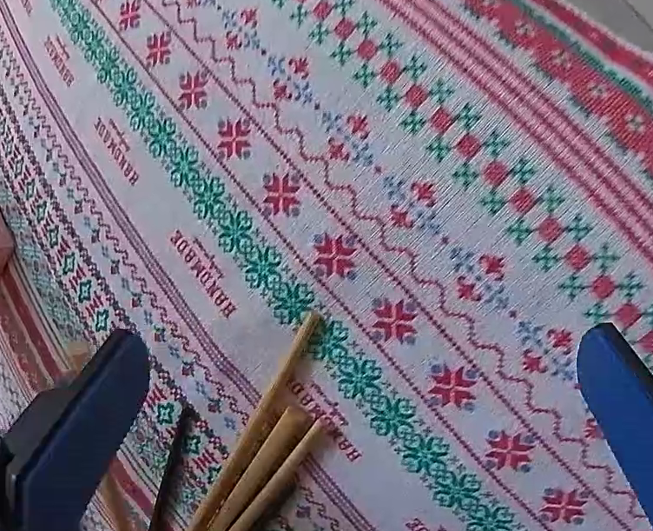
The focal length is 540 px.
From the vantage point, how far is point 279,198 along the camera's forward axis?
0.604 ft

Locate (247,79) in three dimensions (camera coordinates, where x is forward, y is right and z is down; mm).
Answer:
(183, -29, -66)

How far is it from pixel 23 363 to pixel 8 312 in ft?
0.110

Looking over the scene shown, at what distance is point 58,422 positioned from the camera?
0.081 meters

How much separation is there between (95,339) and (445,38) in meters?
0.211

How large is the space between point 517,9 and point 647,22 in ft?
0.876

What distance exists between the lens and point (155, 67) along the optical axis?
0.672 ft

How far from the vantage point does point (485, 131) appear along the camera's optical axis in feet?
0.476

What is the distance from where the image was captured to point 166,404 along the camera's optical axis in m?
0.230

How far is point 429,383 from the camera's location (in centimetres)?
16.8

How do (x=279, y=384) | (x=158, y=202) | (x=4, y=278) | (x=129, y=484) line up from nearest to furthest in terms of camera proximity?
(x=279, y=384)
(x=158, y=202)
(x=129, y=484)
(x=4, y=278)

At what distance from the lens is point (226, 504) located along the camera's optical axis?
221mm

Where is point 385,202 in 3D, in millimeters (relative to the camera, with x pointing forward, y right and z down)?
(165, 18, -19)

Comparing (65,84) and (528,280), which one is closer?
(528,280)

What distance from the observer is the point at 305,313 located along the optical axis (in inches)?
7.37

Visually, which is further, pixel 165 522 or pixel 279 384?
pixel 165 522

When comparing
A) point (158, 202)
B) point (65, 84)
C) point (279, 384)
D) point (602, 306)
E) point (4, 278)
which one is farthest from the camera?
point (4, 278)

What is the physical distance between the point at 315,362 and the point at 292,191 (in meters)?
0.061

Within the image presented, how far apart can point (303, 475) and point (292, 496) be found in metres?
0.014

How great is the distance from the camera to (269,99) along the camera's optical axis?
18.0 centimetres

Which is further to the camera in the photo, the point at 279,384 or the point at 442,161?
the point at 279,384

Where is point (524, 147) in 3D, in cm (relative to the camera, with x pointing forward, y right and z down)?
(14.1, 5.6, -3.2)

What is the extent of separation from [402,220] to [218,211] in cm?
7.3
